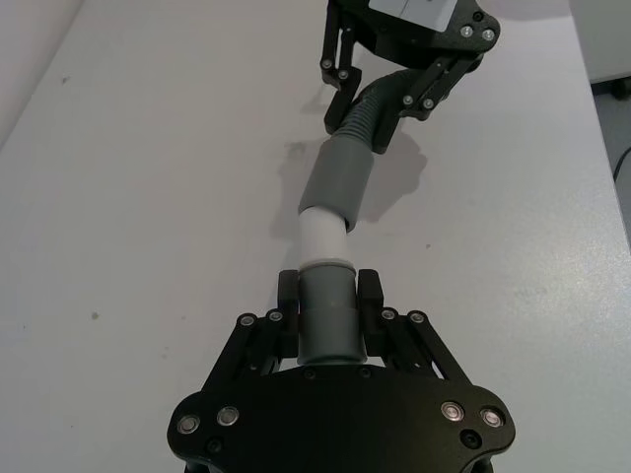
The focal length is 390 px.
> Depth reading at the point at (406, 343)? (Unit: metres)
0.141 meters
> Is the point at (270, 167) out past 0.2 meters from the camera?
yes
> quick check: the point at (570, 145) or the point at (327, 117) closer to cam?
the point at (327, 117)
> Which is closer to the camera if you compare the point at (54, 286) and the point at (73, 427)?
the point at (73, 427)
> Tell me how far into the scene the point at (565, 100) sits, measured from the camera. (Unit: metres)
0.274 meters
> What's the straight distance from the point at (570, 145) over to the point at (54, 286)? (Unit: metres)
0.384 meters
